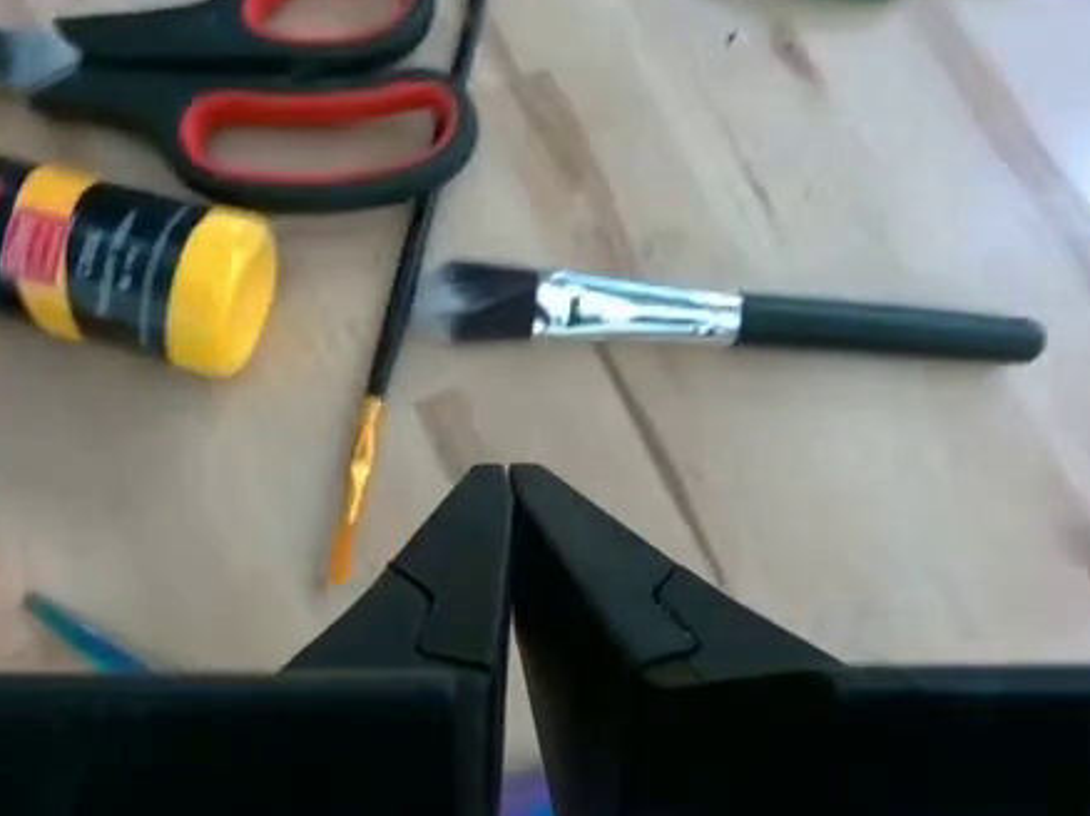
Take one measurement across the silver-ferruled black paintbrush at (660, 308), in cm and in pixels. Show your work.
Physical size ≈ 14.3 cm
Opposite edges: (419, 299), (1038, 324)
Size in pixels = √((1038 - 419)² + (324 - 299)²) = 620 px
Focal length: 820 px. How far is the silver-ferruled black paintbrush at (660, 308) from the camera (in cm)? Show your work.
Depth = focal length × physical size / size in pixels = 820 × 14.3 / 620 = 18.9 cm
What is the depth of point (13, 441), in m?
0.18
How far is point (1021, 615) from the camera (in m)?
0.18
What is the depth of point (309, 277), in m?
0.19
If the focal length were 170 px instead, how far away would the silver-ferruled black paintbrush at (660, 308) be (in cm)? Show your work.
Depth = focal length × physical size / size in pixels = 170 × 14.3 / 620 = 3.9 cm
